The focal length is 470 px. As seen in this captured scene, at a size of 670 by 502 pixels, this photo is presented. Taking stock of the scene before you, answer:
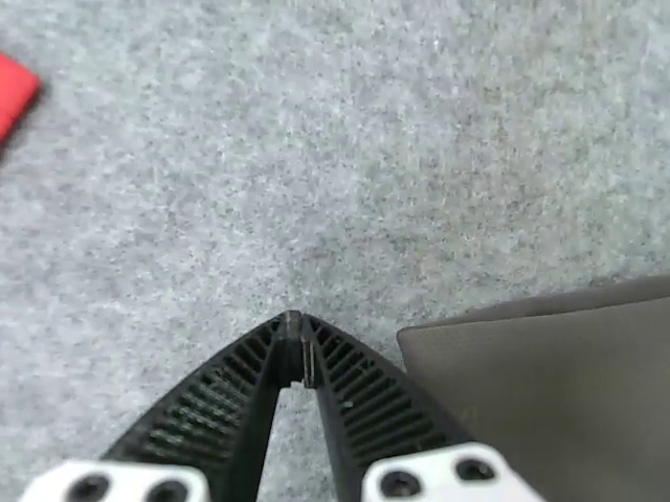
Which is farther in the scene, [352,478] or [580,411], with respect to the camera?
[580,411]

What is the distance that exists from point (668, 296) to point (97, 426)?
0.576 ft

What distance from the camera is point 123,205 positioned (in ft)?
0.44

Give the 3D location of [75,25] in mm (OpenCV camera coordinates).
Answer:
(-67, -60, 130)

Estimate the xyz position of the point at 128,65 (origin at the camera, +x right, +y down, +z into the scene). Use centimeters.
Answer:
(-5.4, -5.0, 13.2)

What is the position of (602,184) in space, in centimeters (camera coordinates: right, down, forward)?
(8.6, -1.9, 14.8)

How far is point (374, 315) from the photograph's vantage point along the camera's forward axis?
142mm

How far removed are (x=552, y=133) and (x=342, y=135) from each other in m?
0.06

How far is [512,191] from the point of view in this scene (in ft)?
0.47

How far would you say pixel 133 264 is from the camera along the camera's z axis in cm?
13.4

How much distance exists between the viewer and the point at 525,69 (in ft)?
0.47

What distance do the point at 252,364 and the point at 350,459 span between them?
0.04m

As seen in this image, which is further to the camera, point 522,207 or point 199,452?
point 522,207

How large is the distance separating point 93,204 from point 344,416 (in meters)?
0.09

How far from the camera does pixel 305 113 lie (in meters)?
0.14

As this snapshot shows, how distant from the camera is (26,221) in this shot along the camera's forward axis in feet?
0.43

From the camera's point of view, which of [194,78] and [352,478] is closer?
[352,478]

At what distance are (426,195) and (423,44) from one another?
0.04 m

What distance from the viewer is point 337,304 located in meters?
0.14

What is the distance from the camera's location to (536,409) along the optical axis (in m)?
0.14

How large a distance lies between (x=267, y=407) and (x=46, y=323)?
0.234 feet
